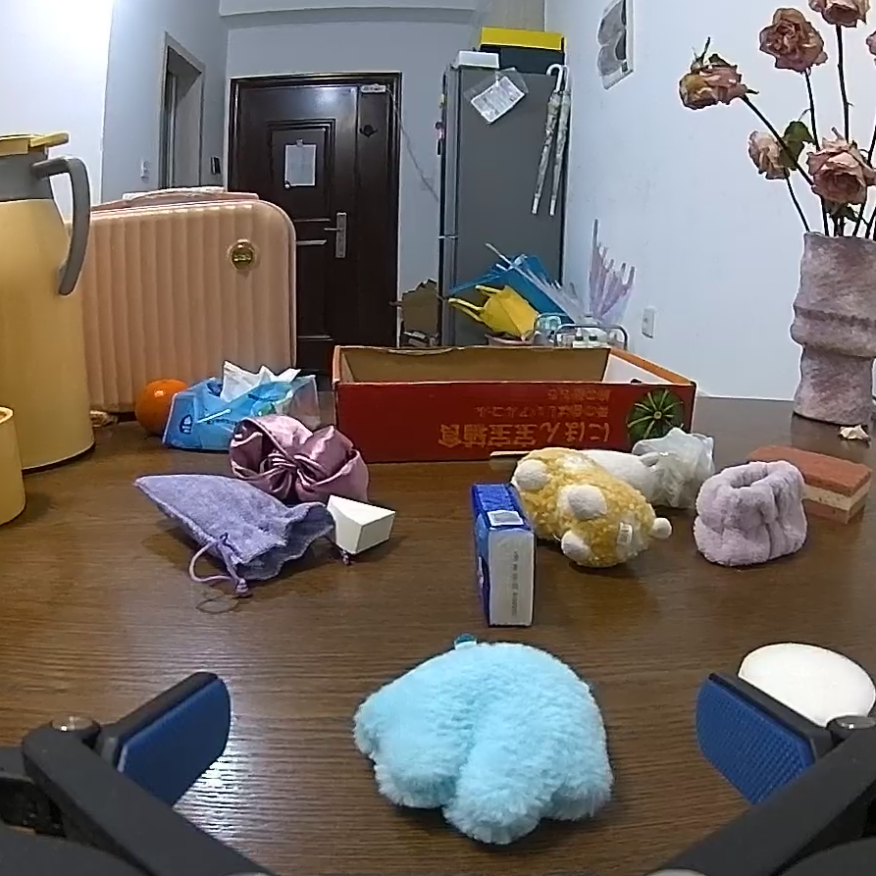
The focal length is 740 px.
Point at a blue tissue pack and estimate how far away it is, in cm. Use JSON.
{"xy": [504, 537], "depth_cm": 35.8}
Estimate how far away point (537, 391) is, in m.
0.632
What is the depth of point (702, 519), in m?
0.461
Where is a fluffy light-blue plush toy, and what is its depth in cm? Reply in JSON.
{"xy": [493, 736], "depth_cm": 24.1}
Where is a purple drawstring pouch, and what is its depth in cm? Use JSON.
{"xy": [236, 523], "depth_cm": 42.7}
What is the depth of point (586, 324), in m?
2.578
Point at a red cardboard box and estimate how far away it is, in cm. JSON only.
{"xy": [406, 404], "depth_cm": 61.7}
